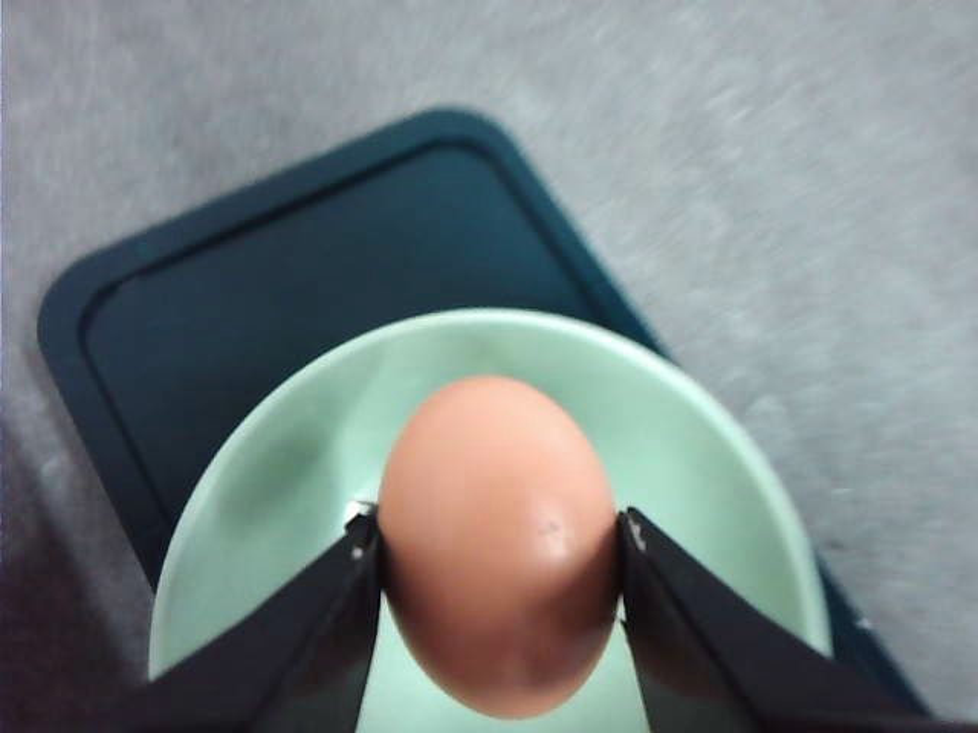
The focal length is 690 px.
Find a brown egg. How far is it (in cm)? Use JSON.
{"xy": [498, 542], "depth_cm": 10.2}
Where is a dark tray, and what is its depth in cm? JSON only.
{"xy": [259, 290], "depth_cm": 22.2}
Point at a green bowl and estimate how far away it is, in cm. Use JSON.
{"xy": [307, 472], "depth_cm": 17.0}
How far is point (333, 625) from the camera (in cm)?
9.2
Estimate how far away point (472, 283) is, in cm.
23.0
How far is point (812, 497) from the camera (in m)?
0.22
